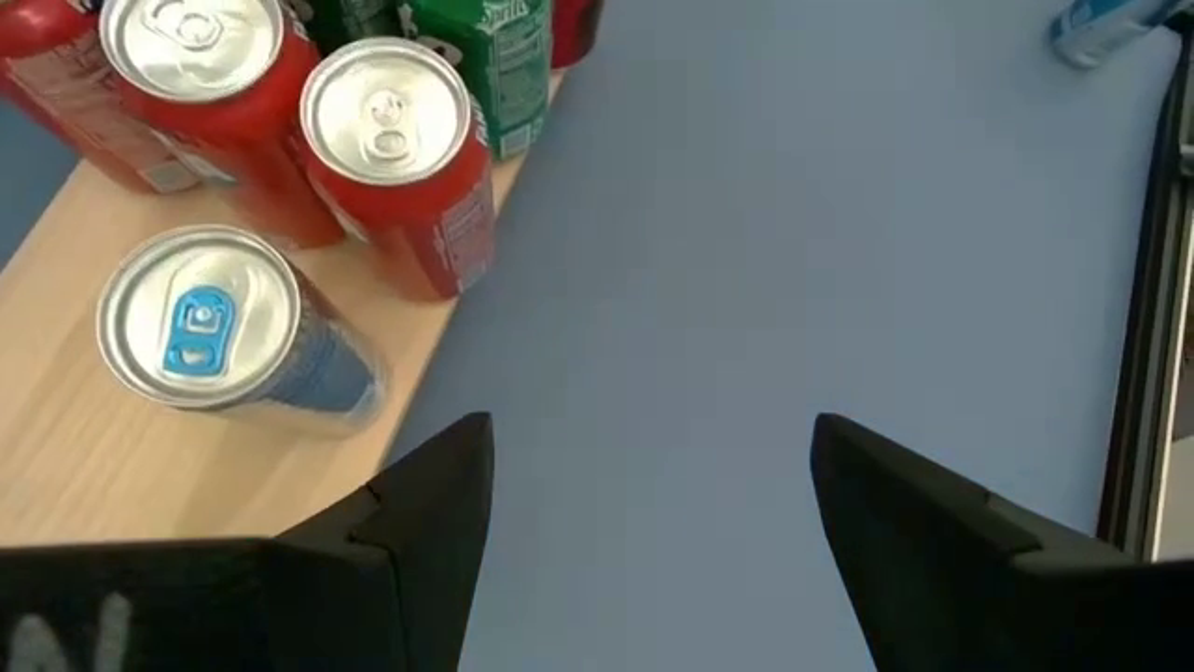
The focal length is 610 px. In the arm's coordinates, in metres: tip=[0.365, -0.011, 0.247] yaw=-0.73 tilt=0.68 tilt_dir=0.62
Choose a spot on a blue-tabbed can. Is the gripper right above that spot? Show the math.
Blue-tabbed can: at (202, 322)
Going straight down, the gripper lands at: (548, 495)
Error right in the image: about -0.111 m
Error up in the image: about 0.037 m
Image right, in the arm's axes = (cos(yaw), sin(yaw)) = (cos(-0.73), sin(-0.73)) = (0.745, -0.667)
Image up, in the arm's axes = (-sin(yaw), cos(yaw)) = (0.667, 0.745)
Move = error right * image right + error up * image up = -0.111 * (0.745, -0.667) + 0.037 * (0.667, 0.745) = (-0.058, 0.102) m
Target = tip + move = (0.365, -0.011) + (-0.058, 0.102) = (0.307, 0.091) m
Distance to move = sqrt((-0.058)^2 + 0.102^2) = 0.117 m
Lined up (within 0.02 m)? 0.117 >= 0.02, so no
